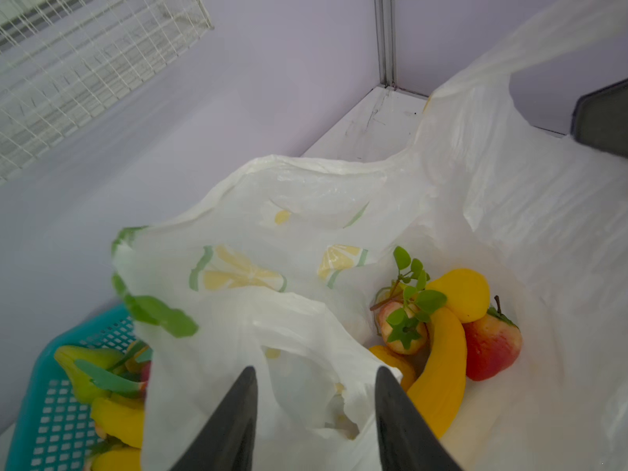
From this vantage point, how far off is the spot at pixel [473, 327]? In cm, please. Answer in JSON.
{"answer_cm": 28.6}

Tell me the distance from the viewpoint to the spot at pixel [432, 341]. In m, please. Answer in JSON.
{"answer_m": 0.273}

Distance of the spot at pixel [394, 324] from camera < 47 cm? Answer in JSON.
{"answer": true}

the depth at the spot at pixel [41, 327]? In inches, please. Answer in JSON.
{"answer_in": 17.3}

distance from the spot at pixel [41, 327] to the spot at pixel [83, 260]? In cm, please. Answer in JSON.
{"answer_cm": 12.6}

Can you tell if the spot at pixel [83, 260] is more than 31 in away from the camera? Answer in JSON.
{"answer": false}

